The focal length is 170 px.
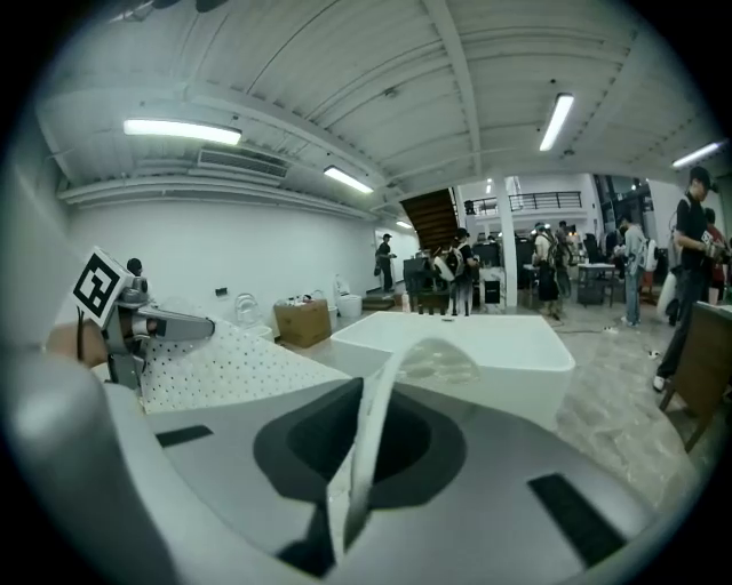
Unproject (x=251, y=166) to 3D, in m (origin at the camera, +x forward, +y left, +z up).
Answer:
(1.811, 1.651, 1.794)

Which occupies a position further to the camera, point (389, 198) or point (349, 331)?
point (389, 198)

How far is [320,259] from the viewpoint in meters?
3.85

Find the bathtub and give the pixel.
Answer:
(482, 343)

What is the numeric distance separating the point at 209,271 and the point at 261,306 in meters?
1.03

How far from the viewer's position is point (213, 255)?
82.32 inches

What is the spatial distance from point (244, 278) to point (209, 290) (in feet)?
1.95

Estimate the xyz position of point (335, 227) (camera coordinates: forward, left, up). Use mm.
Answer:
(4226, 850, 1696)

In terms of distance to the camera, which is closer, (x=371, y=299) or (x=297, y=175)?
(x=297, y=175)

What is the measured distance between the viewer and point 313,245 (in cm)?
369.6

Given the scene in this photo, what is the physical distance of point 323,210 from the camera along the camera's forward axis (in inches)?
148.02

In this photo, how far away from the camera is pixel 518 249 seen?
9.396 feet

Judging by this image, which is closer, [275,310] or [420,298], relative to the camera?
[275,310]

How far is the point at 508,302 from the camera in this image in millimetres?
2922

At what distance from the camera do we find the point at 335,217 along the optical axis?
4.23 metres

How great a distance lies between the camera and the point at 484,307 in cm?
289.7

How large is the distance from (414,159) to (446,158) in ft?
2.04

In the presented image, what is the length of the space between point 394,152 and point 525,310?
368.4 centimetres
